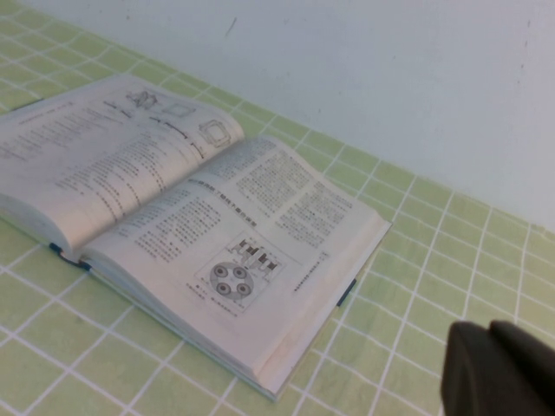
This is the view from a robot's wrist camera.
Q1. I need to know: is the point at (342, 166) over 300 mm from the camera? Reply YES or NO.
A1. YES

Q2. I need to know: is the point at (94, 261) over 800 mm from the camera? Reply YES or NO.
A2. NO

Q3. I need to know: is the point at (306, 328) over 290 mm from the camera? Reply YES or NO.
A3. YES

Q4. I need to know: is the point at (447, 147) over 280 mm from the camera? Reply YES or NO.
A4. YES

